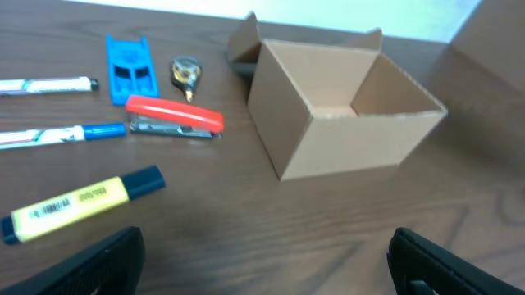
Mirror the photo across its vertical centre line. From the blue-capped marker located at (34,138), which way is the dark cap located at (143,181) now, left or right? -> Left
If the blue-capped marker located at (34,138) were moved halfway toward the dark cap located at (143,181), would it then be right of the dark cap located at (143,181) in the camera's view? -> No
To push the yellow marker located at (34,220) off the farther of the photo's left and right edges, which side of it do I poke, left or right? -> Left
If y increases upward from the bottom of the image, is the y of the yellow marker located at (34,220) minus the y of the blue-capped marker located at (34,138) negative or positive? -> Negative
